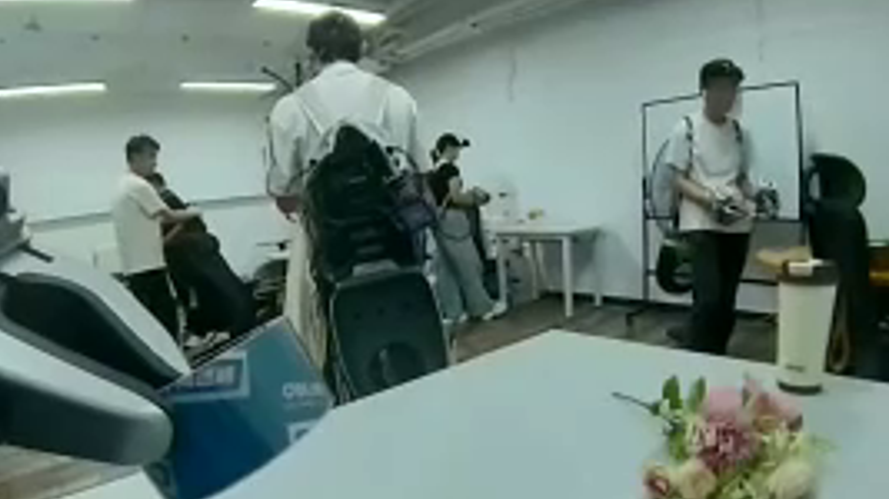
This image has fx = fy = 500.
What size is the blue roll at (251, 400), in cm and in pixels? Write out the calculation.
Actual size ≈ 7.2 cm
Edge pixels: (154, 466), (310, 362)
Apparent size = sqrt((310 - 154)^2 + (466 - 362)^2) = 187 px
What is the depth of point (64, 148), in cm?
484.4
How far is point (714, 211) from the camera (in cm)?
226.2
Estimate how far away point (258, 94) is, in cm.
616.5
